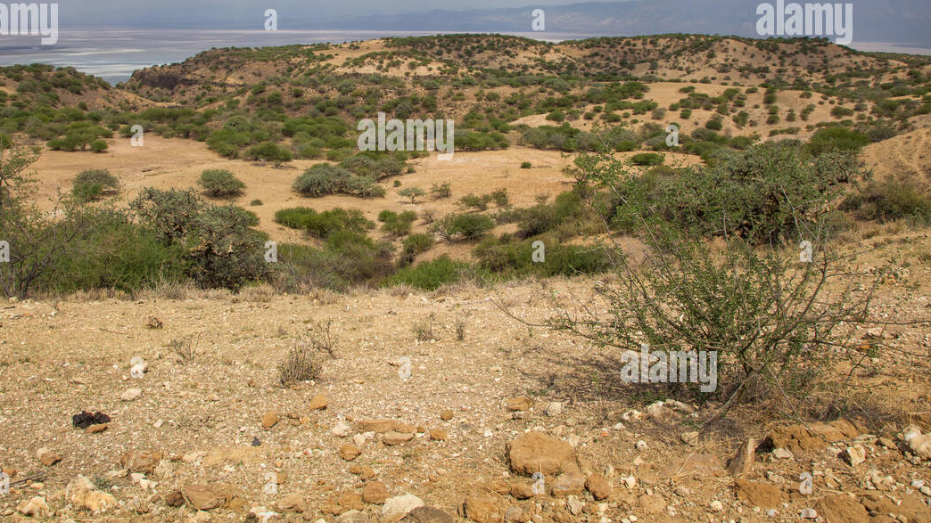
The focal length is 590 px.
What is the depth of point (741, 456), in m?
3.576
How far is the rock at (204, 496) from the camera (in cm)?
358.4
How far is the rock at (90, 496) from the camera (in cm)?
354.7
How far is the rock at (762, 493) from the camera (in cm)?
324.6
